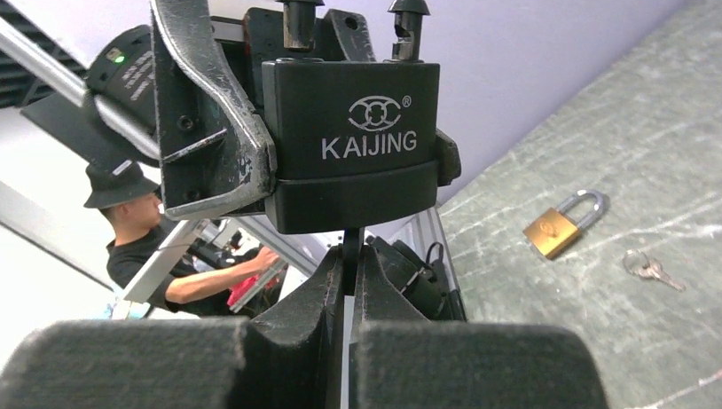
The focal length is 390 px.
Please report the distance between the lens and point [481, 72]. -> 68.5 cm
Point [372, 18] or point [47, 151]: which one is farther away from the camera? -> point [47, 151]
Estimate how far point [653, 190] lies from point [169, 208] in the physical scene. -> 47.9 cm
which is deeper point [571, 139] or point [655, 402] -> point [571, 139]
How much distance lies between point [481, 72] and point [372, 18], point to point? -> 21.4 cm
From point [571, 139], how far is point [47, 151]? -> 373.3 cm
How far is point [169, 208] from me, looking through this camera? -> 15.5 cm
